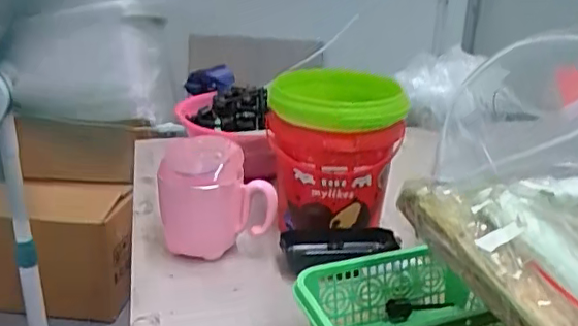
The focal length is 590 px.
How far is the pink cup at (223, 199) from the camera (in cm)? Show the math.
Edge pixels: (213, 136), (213, 260)
True span ≈ 12.1 cm
Apparent span = 260 - 136 = 124 px
Distance from the camera = focal length × true span / apparent span = 590 × 12.1 / 124 = 57.6 cm
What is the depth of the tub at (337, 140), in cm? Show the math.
Edge pixels: (337, 68), (337, 228)
True span ≈ 16.7 cm
Apparent span = 228 - 68 = 160 px
Distance from the camera = focal length × true span / apparent span = 590 × 16.7 / 160 = 61.6 cm
